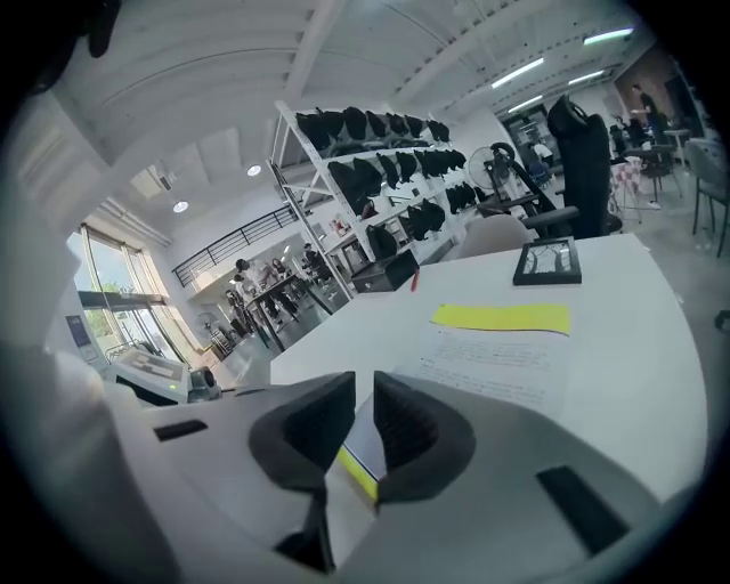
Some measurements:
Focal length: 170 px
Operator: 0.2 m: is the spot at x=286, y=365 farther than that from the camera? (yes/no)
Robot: Yes.
